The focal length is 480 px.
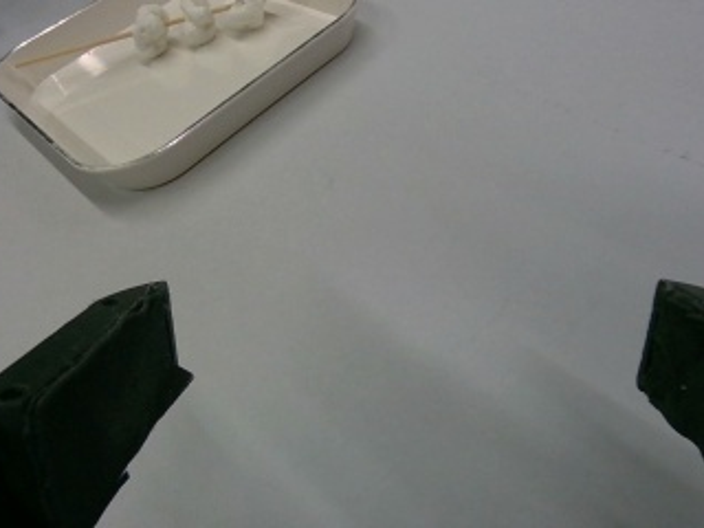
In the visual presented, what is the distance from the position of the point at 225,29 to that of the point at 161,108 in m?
0.065

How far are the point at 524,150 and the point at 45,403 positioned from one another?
0.156 meters

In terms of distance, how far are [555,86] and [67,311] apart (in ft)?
0.641

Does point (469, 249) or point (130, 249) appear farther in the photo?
point (130, 249)

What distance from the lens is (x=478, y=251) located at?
0.476 feet

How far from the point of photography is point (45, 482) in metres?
0.057

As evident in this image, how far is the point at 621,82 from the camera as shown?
17.6cm

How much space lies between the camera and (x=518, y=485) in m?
0.107

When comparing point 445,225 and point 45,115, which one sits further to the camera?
point 45,115

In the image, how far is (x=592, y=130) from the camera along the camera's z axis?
0.540 feet

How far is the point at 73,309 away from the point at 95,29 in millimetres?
187

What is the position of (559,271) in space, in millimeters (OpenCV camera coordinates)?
(60, 2, 136)

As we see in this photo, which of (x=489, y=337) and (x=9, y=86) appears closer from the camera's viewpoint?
(x=489, y=337)

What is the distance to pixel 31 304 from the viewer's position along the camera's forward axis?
170 mm

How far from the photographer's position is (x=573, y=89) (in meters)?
0.179

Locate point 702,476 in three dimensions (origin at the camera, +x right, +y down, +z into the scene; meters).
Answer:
(0.076, 0.046, 0.101)

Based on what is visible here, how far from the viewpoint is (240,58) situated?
23.3 centimetres
